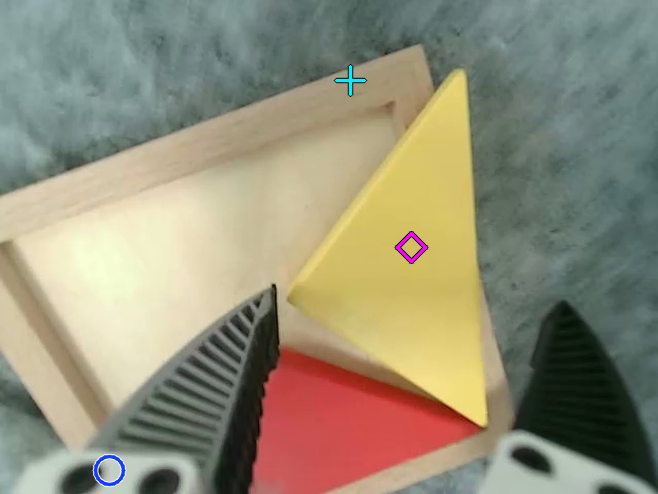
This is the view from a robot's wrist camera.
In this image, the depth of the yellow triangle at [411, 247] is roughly 10.3 centimetres.
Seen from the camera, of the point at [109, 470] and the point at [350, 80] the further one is the point at [350, 80].
